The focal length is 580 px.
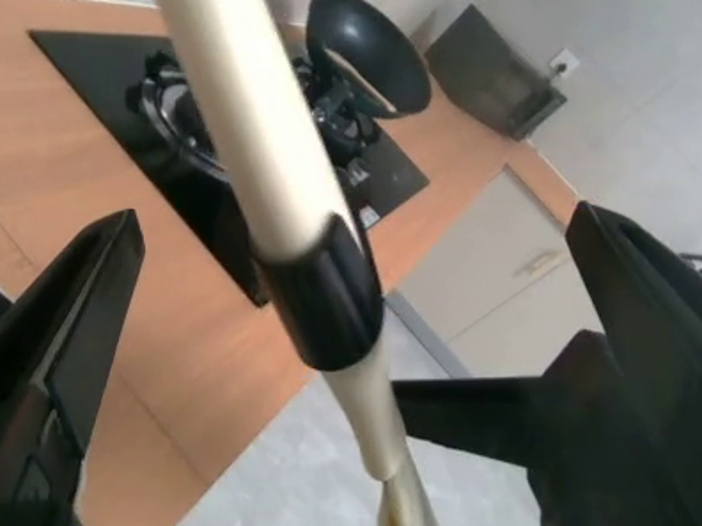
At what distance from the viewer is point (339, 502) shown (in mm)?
1673

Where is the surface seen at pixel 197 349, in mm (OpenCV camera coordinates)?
(-135, 76, 499)

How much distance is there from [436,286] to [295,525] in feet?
2.990

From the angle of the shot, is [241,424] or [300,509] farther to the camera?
[300,509]

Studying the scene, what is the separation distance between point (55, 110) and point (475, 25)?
4.024ft

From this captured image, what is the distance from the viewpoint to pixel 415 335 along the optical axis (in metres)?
2.106

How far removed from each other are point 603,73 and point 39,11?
1.541 metres

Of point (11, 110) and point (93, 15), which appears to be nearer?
point (11, 110)

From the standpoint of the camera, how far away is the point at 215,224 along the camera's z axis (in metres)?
0.615

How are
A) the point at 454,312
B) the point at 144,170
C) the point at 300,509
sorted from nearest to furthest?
the point at 144,170
the point at 300,509
the point at 454,312

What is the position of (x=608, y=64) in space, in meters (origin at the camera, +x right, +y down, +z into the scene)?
(0.739, -0.571, 1.680)

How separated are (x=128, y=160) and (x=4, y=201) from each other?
14.4 cm

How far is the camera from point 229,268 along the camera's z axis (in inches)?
23.13

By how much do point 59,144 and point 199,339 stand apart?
0.237 m

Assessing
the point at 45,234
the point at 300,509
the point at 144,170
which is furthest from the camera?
the point at 300,509

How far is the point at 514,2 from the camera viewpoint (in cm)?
167.6

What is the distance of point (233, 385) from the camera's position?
501mm

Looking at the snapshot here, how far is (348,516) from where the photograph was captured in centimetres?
167.5

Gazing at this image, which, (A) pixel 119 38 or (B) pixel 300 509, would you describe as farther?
(B) pixel 300 509

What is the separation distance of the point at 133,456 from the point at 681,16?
1775mm

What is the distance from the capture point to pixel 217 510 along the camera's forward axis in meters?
1.353

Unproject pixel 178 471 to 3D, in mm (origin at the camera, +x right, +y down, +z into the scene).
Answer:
(-127, 154, 417)

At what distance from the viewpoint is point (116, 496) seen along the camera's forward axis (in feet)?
1.203
